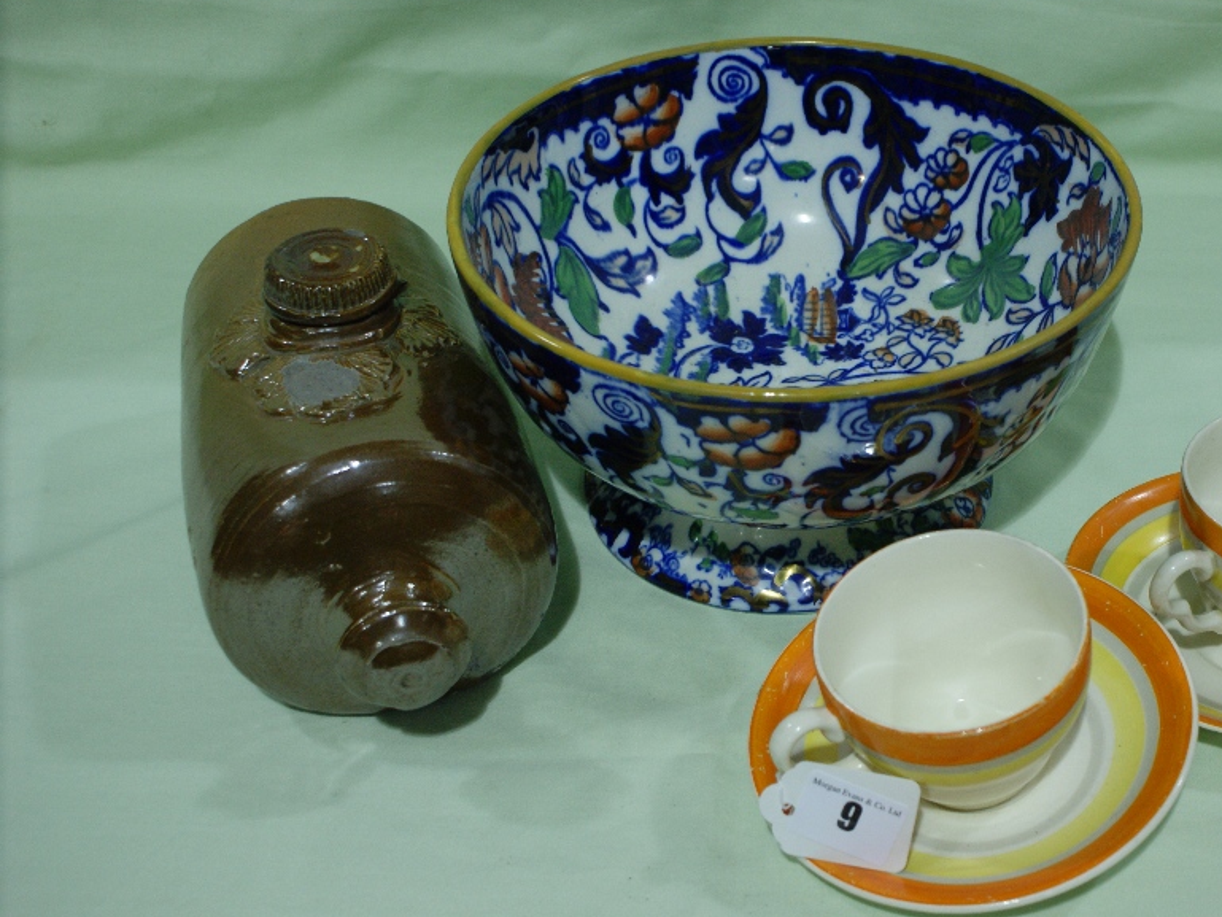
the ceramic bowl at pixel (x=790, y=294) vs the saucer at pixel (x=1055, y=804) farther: the ceramic bowl
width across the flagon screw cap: 45 millimeters
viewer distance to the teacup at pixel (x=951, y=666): 736 millimeters
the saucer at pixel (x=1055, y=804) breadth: 131 millimeters
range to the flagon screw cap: 752 millimeters
